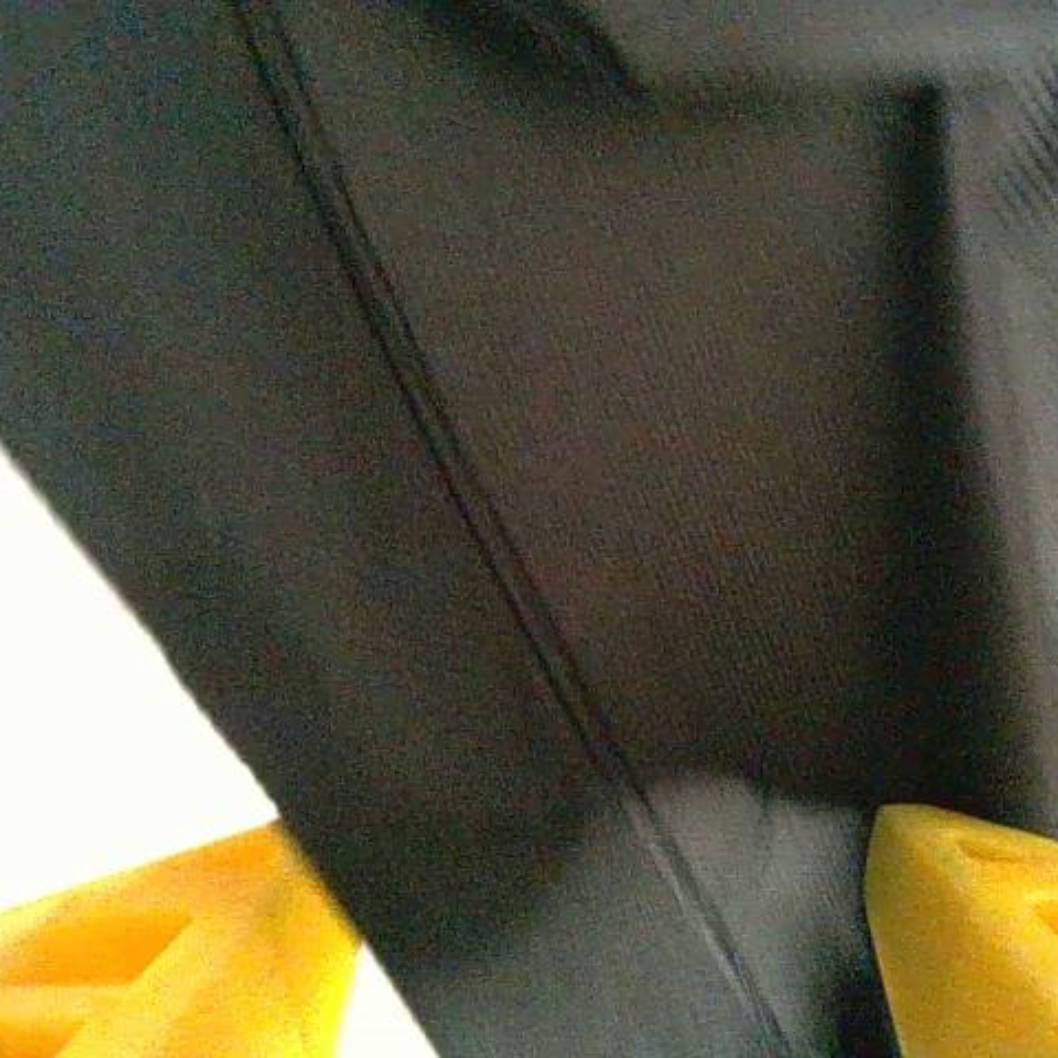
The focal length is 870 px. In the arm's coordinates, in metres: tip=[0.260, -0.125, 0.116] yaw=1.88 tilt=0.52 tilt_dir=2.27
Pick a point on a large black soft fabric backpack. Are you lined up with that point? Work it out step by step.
Large black soft fabric backpack: pixel (642, 439)
Going straight down, the gripper lands at: (617, 850)
Error right in the image: about 0.005 m
Error up in the image: about 0.043 m
Image right, in the arm's axes = (cos(yaw), sin(yaw)) = (cos(1.88), sin(1.88)) = (-0.304, 0.953)
Image up, in the arm's axes = (-sin(yaw), cos(yaw)) = (-0.953, -0.304)
Move = error right * image right + error up * image up = 0.005 * (-0.304, 0.953) + 0.043 * (-0.953, -0.304) = (-0.042, -0.008) m
New position = tip + move = (0.260, -0.125) + (-0.042, -0.008) = (0.218, -0.133) m
Length of the move = sqrt((-0.042)^2 + (-0.008)^2) = 0.043 m
Lined up (within 0.02 m)? 0.043 >= 0.02, so no
